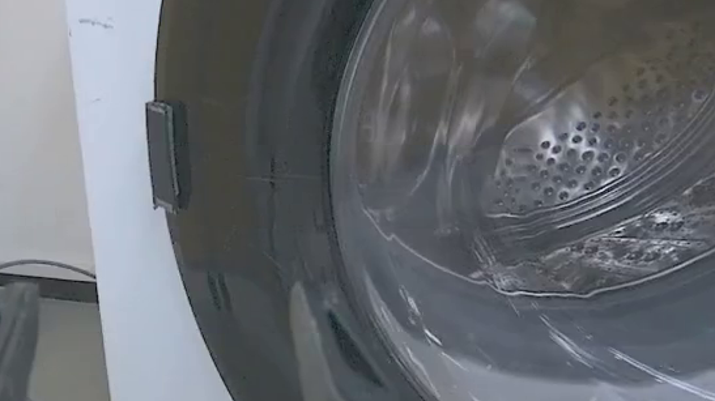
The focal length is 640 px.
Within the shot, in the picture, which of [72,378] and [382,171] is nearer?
[382,171]

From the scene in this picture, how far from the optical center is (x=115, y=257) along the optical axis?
0.396 m

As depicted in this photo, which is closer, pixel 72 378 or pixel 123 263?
pixel 123 263

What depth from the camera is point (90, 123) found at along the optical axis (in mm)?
360

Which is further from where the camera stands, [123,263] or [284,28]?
[123,263]

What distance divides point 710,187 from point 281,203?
24.8 cm

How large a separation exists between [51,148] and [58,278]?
9.16 inches

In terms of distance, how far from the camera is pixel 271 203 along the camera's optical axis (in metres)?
0.363

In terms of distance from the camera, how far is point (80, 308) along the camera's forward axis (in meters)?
1.020

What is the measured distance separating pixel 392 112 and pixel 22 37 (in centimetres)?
68.7

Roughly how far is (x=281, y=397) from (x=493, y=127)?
0.206m

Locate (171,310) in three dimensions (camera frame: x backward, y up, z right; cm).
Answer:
(-41.2, -7.4, -12.3)

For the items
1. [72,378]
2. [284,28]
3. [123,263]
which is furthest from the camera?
[72,378]

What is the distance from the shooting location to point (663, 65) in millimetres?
405

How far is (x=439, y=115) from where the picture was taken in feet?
1.334

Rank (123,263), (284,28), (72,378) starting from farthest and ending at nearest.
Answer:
1. (72,378)
2. (123,263)
3. (284,28)

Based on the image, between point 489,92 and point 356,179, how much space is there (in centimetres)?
8.9

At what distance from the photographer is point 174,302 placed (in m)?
0.409

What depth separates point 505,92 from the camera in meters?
0.408

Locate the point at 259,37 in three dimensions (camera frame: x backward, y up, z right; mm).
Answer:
(-326, 82, -49)

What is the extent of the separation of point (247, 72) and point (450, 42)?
0.391 feet

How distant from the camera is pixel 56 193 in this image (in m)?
0.937

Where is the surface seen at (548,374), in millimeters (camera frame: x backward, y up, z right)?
(-448, -113, 120)
